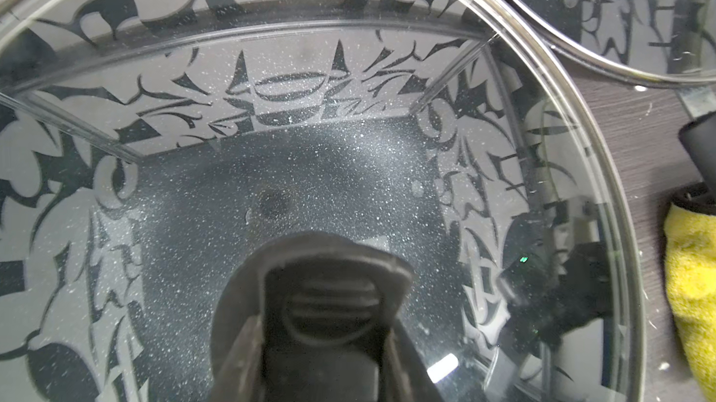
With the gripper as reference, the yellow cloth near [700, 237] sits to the right.
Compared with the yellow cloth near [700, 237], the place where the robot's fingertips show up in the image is lower.
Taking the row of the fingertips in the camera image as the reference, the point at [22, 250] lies above it.
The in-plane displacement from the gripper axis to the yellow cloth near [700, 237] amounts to 279 millimeters to the right and 71 millimeters down.
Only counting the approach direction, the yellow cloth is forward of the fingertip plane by 123 millimeters.
